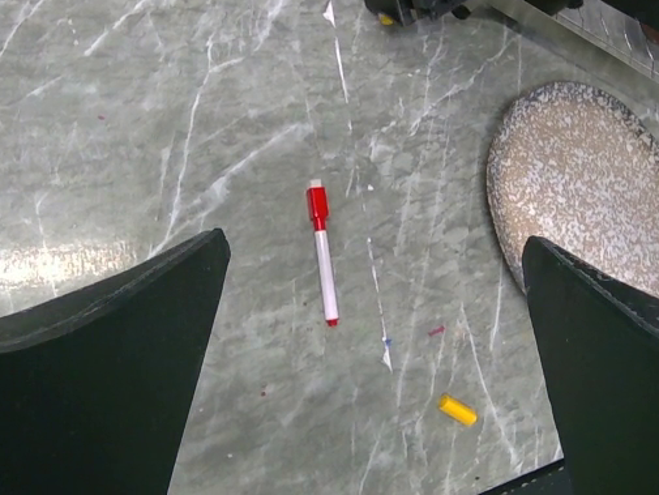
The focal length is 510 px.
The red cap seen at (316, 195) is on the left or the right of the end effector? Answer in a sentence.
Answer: Relative to the gripper, the red cap seen at (316, 195) is on the left.
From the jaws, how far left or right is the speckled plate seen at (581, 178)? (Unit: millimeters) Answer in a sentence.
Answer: The horizontal offset in the image from the tool tip to the speckled plate seen at (581, 178) is 197 millimeters right.
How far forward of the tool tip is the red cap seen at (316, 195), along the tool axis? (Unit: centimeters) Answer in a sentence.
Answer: For the fingertips to be even with the red cap seen at (316, 195), the arm must advance 16.2 centimeters.
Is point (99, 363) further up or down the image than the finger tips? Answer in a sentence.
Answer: Point (99, 363) is further down in the image.
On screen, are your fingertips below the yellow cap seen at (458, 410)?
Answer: No.
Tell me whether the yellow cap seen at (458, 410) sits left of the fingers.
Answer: no
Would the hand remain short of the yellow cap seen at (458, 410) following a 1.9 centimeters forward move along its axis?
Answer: yes
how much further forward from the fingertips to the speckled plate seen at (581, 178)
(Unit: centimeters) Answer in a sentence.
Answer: Along where the gripper points, the separation between its tips and the speckled plate seen at (581, 178) is 26.5 centimeters.
